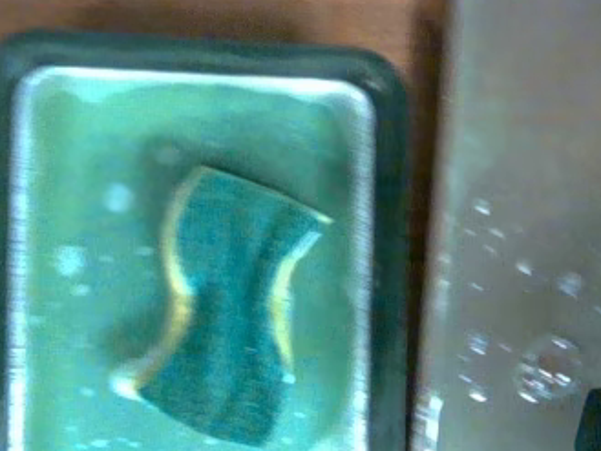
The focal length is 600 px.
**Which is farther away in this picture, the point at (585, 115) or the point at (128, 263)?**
point at (585, 115)

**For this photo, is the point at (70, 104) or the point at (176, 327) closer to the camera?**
point at (176, 327)

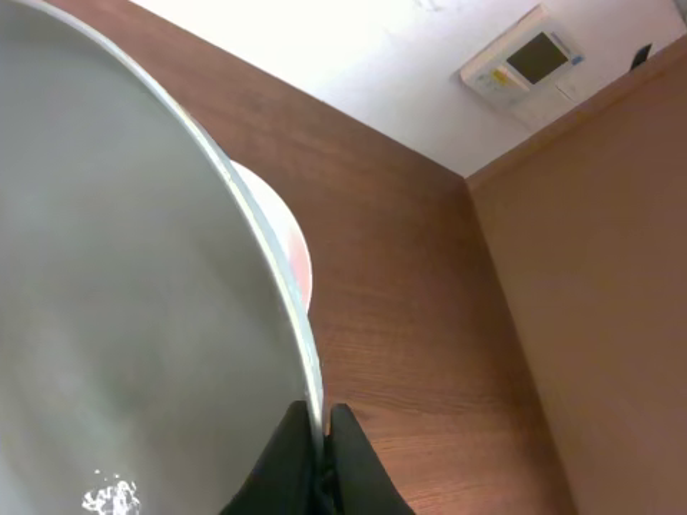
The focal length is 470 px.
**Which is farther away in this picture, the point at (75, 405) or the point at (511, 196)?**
point at (511, 196)

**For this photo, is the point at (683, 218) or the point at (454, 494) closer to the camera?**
point at (454, 494)

